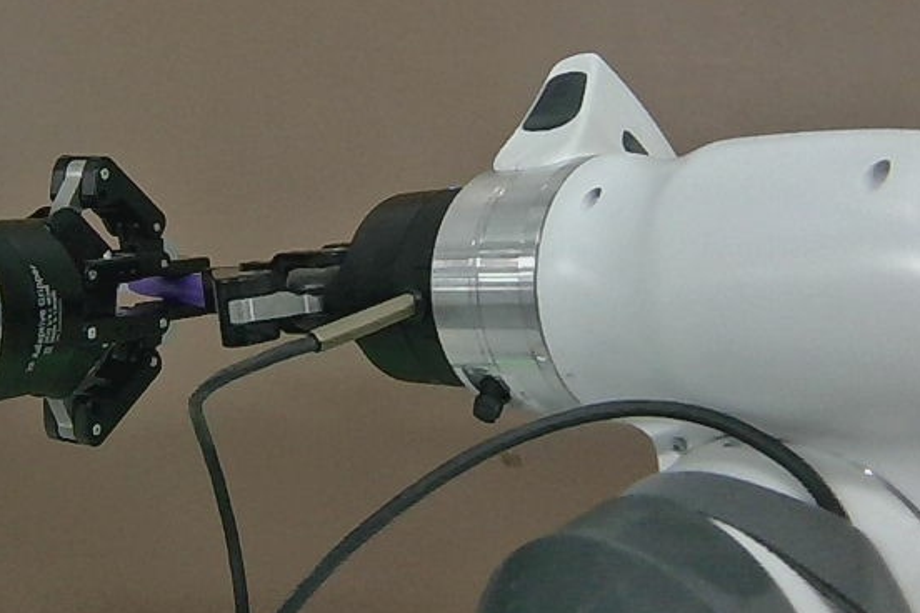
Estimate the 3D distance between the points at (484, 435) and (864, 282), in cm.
60.4
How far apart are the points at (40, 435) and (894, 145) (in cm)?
69.2
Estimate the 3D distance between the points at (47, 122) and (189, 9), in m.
0.141
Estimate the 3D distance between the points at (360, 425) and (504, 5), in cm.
34.2
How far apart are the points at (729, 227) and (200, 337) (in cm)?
59.9
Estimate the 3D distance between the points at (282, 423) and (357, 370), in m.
0.068
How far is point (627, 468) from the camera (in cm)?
85.0
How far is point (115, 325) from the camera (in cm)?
52.7
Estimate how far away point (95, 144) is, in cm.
88.2
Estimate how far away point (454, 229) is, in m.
0.389
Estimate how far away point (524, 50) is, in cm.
89.3
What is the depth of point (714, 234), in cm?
31.1
